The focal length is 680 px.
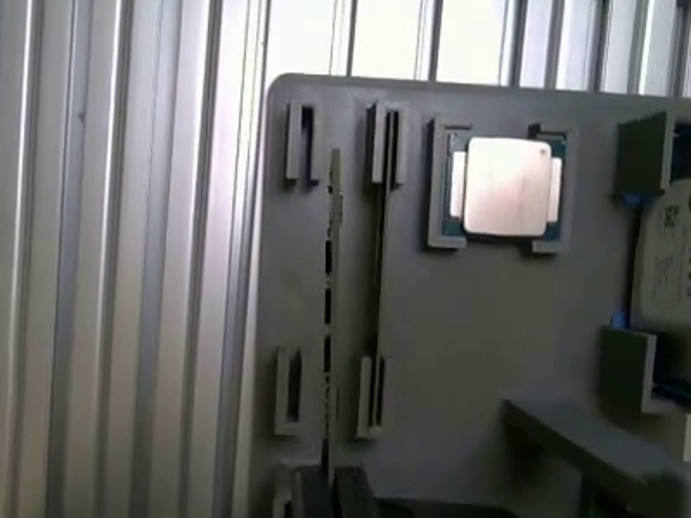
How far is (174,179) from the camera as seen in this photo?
31.1 cm

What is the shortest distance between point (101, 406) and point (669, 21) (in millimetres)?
325

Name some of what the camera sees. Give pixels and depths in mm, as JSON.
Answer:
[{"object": "ram", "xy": [326, 297], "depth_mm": 315}]

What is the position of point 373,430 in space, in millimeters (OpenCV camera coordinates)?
(12, 76, 301)

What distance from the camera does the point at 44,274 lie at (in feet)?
0.987

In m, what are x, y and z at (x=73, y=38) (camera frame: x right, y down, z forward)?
(-0.124, -0.101, 0.306)

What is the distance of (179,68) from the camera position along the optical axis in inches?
12.32

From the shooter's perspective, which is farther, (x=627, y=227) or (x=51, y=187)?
(x=627, y=227)

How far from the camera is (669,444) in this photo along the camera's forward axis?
0.342 metres

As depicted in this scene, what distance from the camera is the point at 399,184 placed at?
12.09 inches

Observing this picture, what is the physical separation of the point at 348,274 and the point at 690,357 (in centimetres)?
14.6

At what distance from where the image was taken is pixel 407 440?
32.2 cm

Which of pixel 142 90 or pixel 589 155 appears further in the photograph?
pixel 589 155

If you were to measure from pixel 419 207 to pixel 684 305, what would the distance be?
0.118m

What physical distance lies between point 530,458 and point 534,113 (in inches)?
6.41

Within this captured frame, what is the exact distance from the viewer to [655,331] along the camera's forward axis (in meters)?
0.313

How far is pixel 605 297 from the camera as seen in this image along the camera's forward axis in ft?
1.104

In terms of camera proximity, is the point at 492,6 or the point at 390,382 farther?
the point at 492,6
